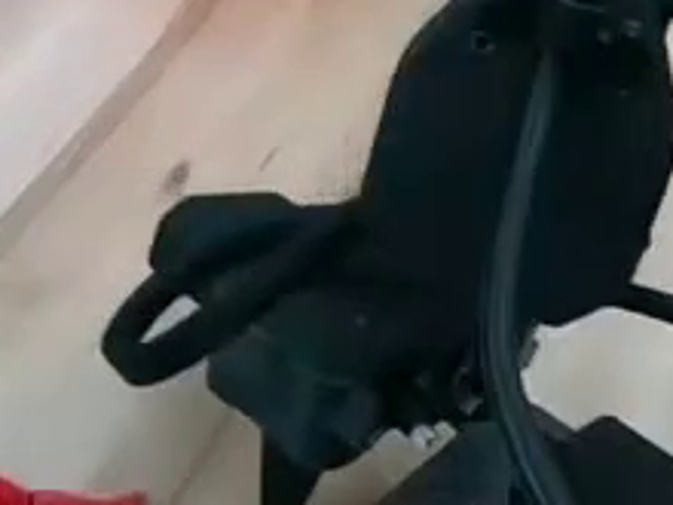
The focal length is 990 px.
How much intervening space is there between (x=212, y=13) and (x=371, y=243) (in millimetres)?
295

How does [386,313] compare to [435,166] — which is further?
[386,313]

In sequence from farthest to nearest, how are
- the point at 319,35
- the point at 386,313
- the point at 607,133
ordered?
the point at 319,35 > the point at 386,313 > the point at 607,133

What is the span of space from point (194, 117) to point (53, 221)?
0.077 meters

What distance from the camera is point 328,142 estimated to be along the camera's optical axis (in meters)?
0.457

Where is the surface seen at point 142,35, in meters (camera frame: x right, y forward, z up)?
(-0.086, 0.487, 0.100)

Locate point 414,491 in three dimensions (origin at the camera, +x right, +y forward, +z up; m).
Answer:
(0.007, 0.087, -0.021)

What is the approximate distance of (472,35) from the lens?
0.660 ft

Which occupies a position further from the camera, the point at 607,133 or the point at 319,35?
the point at 319,35

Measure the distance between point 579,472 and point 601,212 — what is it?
3.83 inches

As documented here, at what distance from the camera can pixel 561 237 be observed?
210 millimetres

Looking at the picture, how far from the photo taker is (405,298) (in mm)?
237

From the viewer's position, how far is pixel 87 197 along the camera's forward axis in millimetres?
436

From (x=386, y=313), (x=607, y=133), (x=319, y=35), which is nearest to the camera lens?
(x=607, y=133)

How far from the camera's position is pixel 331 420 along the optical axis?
260 millimetres

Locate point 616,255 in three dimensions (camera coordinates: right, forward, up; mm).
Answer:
(62, 211, -1)

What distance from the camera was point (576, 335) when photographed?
407mm

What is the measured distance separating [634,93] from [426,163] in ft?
0.152

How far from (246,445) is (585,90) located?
0.224 m

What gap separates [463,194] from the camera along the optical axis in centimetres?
21.3

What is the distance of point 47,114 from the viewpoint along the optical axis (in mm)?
459

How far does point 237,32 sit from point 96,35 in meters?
0.062
